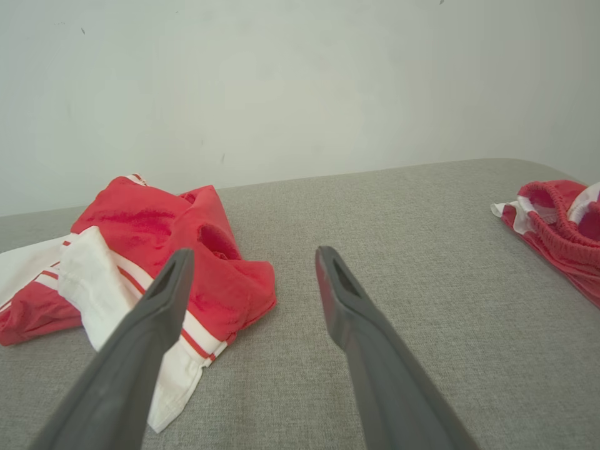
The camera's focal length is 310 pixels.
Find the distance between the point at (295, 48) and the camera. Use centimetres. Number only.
53.4
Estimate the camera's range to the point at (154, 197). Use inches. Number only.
9.9
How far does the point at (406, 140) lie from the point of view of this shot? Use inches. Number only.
23.9
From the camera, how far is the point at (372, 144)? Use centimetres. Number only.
60.8
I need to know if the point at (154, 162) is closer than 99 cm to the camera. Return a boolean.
true
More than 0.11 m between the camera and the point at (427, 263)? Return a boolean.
true
